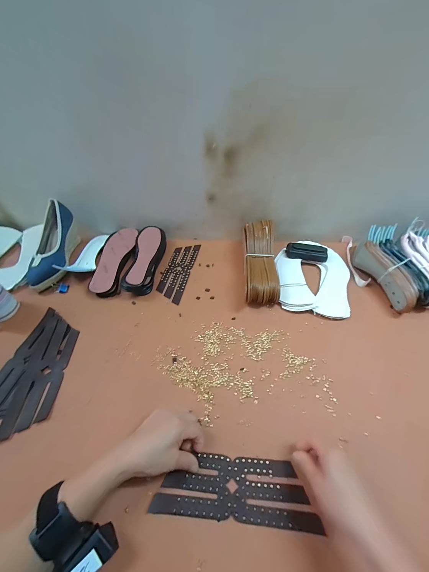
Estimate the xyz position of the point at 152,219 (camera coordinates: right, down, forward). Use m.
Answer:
(-0.184, -0.199, 0.661)

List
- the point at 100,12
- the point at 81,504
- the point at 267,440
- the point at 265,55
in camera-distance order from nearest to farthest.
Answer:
the point at 81,504 < the point at 267,440 < the point at 265,55 < the point at 100,12

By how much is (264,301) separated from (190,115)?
1.744 feet

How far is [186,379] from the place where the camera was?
0.410 meters

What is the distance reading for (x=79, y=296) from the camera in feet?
1.712

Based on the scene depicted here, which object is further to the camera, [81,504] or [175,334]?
[175,334]

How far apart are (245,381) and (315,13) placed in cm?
71.7

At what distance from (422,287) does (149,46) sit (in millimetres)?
836

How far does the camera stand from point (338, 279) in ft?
1.800

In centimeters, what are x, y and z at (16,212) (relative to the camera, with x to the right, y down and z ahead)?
(-50.2, -18.7, 56.3)

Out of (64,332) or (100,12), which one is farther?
(100,12)

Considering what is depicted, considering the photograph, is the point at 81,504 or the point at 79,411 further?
the point at 79,411

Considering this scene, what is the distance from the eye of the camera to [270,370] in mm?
423

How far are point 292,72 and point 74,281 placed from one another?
26.78 inches

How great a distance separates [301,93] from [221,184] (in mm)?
256

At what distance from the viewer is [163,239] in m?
0.606

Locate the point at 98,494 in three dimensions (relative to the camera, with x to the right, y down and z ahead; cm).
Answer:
(-13.9, 24.9, 26.6)

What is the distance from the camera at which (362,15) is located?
0.428 metres

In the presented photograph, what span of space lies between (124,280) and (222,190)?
1.056 ft

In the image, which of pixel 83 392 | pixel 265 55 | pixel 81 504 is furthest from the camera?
pixel 265 55

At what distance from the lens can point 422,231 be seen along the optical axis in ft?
1.862

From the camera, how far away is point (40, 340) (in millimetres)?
450

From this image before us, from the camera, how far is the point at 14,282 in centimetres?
52.1
